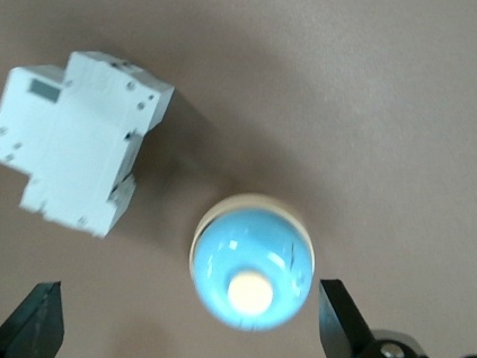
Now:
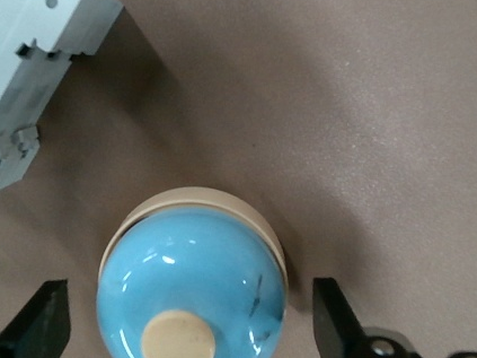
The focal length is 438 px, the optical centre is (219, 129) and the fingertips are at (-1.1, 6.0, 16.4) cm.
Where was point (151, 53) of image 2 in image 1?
[194, 111]
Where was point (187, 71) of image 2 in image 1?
[220, 119]
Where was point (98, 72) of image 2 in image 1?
[164, 131]
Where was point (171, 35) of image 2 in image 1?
[207, 98]
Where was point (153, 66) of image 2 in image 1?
[197, 119]
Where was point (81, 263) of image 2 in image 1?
[175, 257]
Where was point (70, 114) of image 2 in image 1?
[150, 161]
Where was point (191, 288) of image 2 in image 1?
[251, 259]
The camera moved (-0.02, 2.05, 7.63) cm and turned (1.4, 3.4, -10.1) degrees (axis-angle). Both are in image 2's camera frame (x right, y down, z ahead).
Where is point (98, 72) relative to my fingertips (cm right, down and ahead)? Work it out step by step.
In image 1: (164, 131)
Lens distortion: small
Without the rotation = (164, 131) rotated by (-1.4, -3.4, 10.1) degrees = (137, 130)
Disparity in y = 130 − 72 = 58 px
Pixels from centre = 130 − 129 = 1 px
Depth = (focal length × move down − pixels from centre × move ahead) / disparity = (438 × 2.05 − 1 × 7.63) / 58 = (897.9 − 7.63) / 58 = 890.27 / 58 = 15.3 cm
Right of the camera = (x − centre x) × depth / focal length = (98 − 219) × 15.3 / 438 = -4.2 cm
Down from the camera = (y − centre y) × depth / focal length = (72 − 129) × 15.3 / 438 = -2.0 cm
Offset = (right, down, depth) − fingertips = (-4.2, -2.0, 15.3) − (-1.1, 6.0, 16.4) = (-3.1, -8.0, -1.1) cm
Between the fingers? no
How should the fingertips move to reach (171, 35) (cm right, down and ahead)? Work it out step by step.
In image 1: (207, 98)
Lens distortion: small
Without the rotation = (207, 98) rotated by (-1.4, -3.4, 10.1) degrees = (186, 105)
Disparity in y = 105 − 35 = 70 px
Pixels from centre = 105 − 129 = -24 px
Depth = (focal length × move down − pixels from centre × move ahead) / disparity = (438 × 2.05 − (-24) × 7.63) / 70 = (897.9 − (-183.12)) / 70 = 1081.02 / 70 = 15.4 cm
Right of the camera = (x − centre x) × depth / focal length = (171 − 219) × 15.4 / 438 = -1.7 cm
Down from the camera = (y − centre y) × depth / focal length = (35 − 129) × 15.4 / 438 = -3.3 cm
Offset = (right, down, depth) − fingertips = (-1.7, -3.3, 15.4) − (-1.1, 6.0, 16.4) = (-0.6, -9.3, -1.0) cm
Between the fingers? no
